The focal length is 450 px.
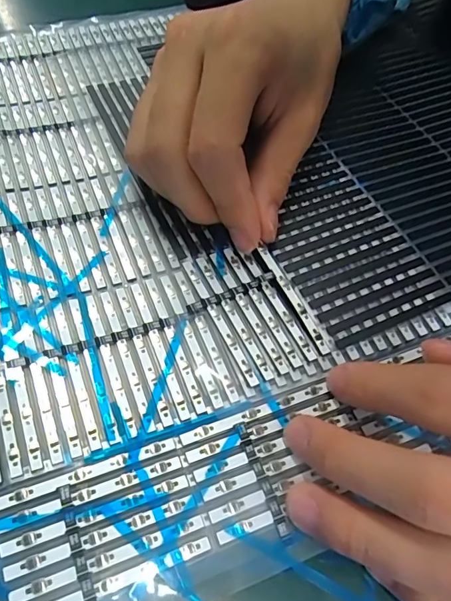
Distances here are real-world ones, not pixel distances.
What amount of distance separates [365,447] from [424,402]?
2.1 centimetres

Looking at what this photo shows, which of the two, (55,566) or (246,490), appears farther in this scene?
(246,490)

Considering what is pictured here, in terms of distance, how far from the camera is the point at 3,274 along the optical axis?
17.4cm

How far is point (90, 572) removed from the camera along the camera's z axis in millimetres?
131

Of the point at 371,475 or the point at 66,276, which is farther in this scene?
the point at 66,276

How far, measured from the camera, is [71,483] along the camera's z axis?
14.2cm

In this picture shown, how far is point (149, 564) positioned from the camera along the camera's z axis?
13.6cm

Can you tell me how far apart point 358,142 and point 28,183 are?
0.224 metres

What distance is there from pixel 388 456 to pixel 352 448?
0.42 inches

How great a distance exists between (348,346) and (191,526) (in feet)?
0.298

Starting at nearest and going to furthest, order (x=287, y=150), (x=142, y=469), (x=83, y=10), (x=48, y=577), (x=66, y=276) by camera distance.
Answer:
(x=48, y=577) → (x=142, y=469) → (x=66, y=276) → (x=287, y=150) → (x=83, y=10)

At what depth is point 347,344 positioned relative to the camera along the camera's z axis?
0.187m

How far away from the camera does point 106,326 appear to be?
175 mm

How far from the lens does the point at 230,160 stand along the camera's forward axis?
6.67 inches

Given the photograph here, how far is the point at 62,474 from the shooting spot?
14.3 cm

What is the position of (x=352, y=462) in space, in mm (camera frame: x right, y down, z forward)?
(36, 47, 136)

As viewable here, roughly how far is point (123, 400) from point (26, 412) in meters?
0.034

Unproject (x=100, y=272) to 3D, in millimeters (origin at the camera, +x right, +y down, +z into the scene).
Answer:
(-53, -12, 187)

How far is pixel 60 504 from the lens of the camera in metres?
0.138

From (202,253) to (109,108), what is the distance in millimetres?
106

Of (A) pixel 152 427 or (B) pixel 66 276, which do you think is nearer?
(A) pixel 152 427

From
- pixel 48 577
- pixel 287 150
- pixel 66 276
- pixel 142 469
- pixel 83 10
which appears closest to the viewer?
pixel 48 577

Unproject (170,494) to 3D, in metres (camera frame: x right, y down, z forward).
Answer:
(-0.019, 0.064, 0.148)
